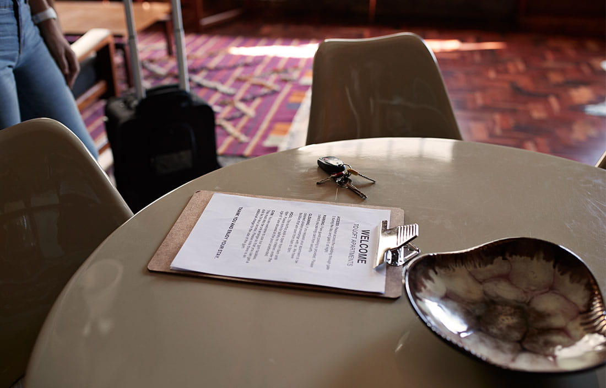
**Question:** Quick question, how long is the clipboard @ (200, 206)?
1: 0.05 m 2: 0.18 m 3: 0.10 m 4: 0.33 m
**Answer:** 4: 0.33 m

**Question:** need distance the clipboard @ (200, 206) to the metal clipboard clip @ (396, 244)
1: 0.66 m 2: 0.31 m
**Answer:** 2: 0.31 m

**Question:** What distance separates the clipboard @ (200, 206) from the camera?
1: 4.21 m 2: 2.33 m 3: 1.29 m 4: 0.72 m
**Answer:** 3: 1.29 m

